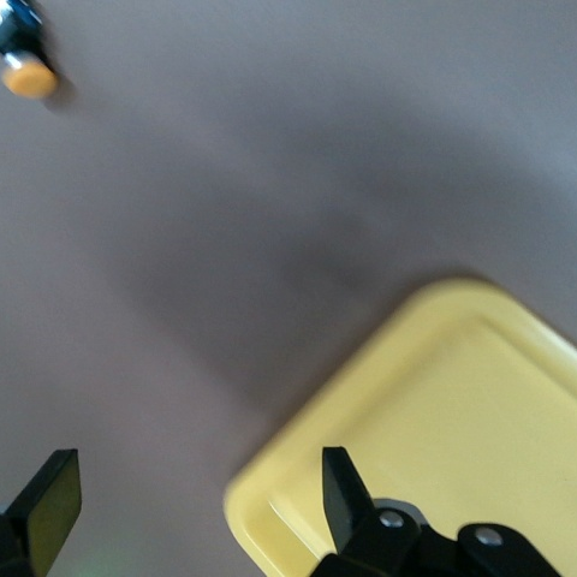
(1) How far across, left or right, is the yellow button from the jaws?
1) left 150 mm
2) right 150 mm
Solution: 1
(2) vertical offset, wrist-cam image, gripper line to the yellow button
1) down 205 mm
2) up 205 mm
Solution: 2
(3) Should you shift left or right to be lined up with the yellow tray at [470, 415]?
1) right
2) left
Solution: 1
(4) How far is the yellow tray beyond where the jaws currently end, along the gripper axis?
1) 112 mm
2) 376 mm
3) 206 mm
4) 688 mm
Solution: 1
